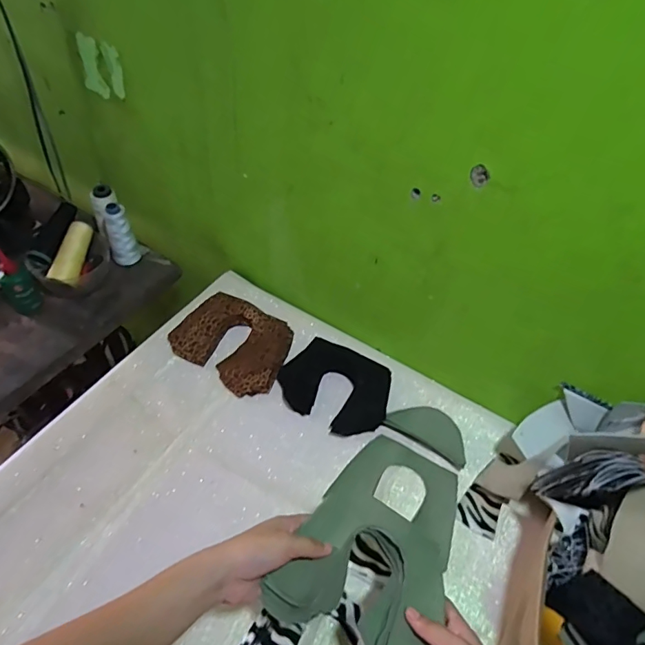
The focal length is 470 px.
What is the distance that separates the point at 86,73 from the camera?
723 millimetres

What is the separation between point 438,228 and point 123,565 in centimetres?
53.4

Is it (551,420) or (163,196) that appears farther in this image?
(163,196)

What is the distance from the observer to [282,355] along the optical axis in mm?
725

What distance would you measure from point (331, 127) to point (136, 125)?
0.376 m

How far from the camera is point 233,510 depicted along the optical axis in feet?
1.908

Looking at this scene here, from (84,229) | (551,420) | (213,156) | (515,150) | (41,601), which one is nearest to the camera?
(515,150)

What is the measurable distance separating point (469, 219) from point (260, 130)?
0.290m

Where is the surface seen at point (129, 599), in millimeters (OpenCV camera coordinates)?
(-150, 215, 363)

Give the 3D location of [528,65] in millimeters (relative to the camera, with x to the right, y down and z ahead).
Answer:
(178, -222, 404)

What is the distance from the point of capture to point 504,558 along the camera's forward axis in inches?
22.16

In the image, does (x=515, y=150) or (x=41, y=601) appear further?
(x=41, y=601)

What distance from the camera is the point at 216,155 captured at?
2.233 ft

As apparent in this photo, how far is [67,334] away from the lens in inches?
28.20

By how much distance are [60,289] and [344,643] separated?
0.647 meters

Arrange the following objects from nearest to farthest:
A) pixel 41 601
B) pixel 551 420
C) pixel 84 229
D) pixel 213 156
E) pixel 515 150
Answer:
1. pixel 515 150
2. pixel 41 601
3. pixel 551 420
4. pixel 213 156
5. pixel 84 229

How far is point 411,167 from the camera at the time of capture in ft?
1.723

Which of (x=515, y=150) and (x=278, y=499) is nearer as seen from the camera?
(x=515, y=150)

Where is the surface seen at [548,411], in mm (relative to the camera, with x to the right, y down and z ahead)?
(295, 116, 609)

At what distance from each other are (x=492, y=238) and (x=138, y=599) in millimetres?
482

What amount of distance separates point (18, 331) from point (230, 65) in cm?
50.8

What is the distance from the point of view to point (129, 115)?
2.429ft

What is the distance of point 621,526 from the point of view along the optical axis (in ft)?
1.435
